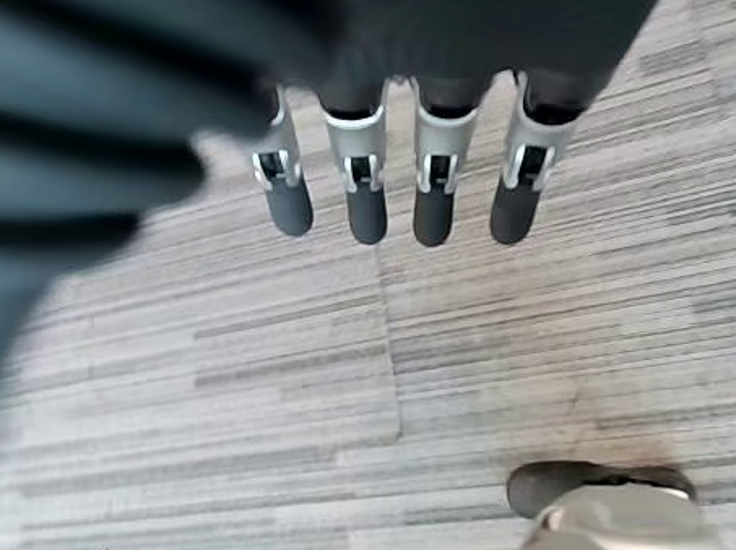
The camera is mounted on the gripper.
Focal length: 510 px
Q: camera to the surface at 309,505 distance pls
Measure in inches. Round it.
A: 23in
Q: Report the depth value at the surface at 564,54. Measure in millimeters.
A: 86mm
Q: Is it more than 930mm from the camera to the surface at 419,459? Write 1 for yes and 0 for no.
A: 0
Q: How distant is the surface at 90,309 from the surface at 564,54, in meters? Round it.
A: 0.77m
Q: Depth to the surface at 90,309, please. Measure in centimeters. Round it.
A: 72cm
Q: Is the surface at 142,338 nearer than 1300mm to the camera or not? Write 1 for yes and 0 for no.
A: 1
